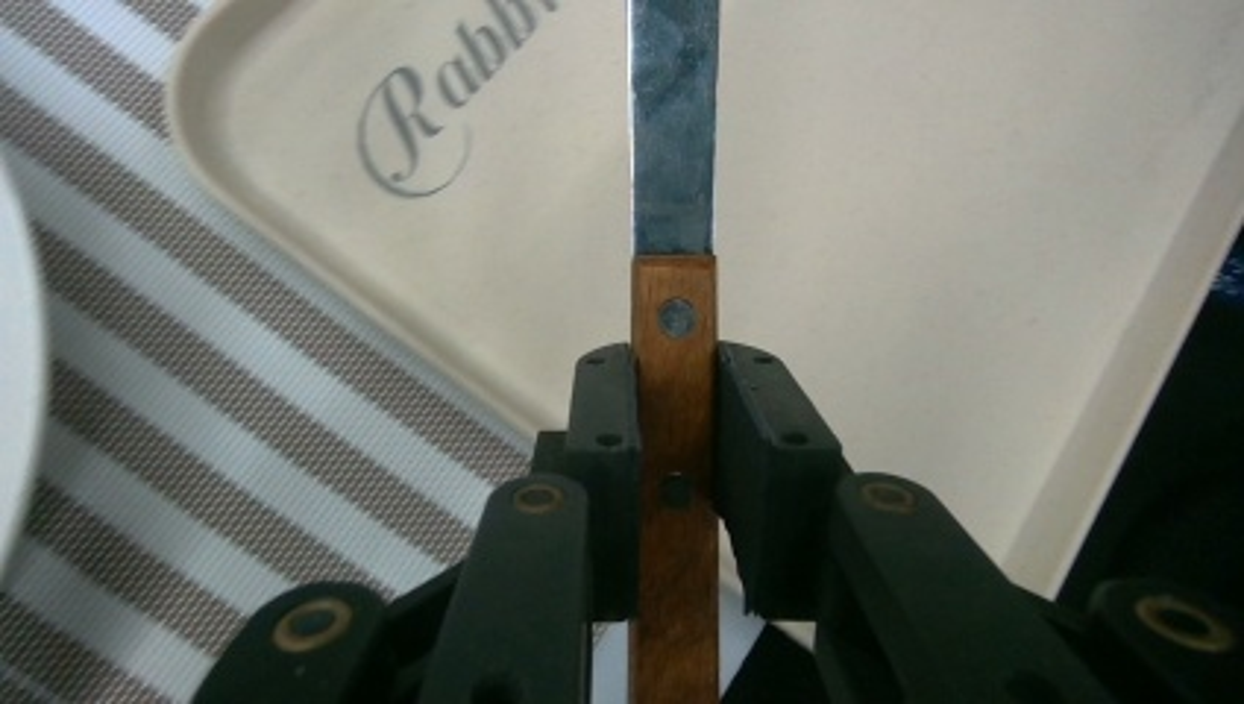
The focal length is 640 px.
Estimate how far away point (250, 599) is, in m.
0.151
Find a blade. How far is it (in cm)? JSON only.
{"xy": [676, 133], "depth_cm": 8.8}
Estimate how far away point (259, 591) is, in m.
0.152
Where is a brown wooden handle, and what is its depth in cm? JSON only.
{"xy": [676, 441], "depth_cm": 9.2}
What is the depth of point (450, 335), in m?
0.165
